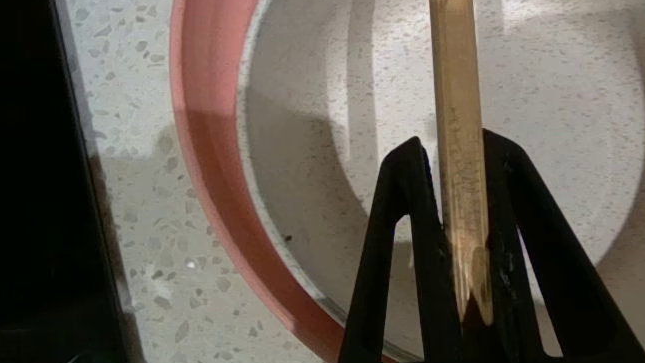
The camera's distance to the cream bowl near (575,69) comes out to 177 millimeters.
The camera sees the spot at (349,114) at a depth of 185 millimeters.
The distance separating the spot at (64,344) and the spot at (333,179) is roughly 82 millimeters.
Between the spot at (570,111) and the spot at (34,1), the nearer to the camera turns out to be the spot at (570,111).
